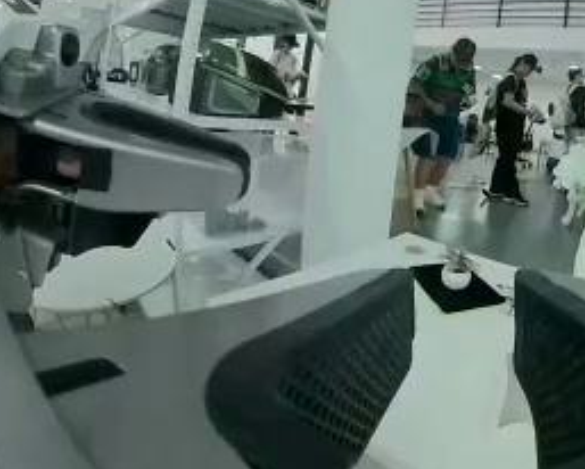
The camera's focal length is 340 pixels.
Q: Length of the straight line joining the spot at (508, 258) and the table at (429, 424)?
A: Around 1804 millimeters.
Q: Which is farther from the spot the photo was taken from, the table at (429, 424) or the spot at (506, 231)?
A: It would be the spot at (506, 231).
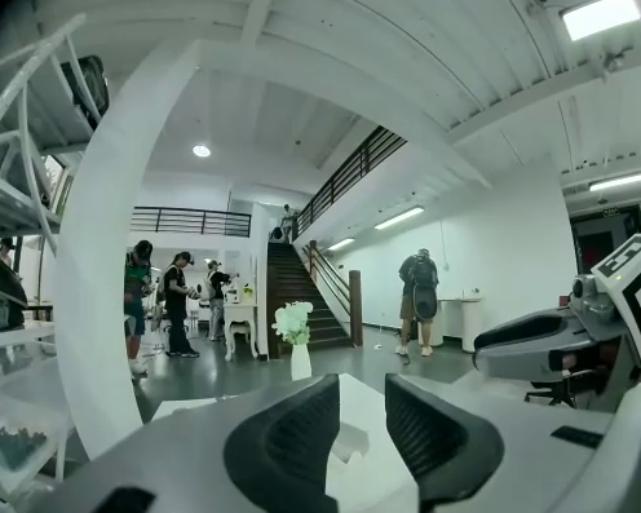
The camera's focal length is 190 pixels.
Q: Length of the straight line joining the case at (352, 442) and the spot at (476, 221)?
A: Around 3153 millimeters.
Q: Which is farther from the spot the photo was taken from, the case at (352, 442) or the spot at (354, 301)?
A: It would be the spot at (354, 301).
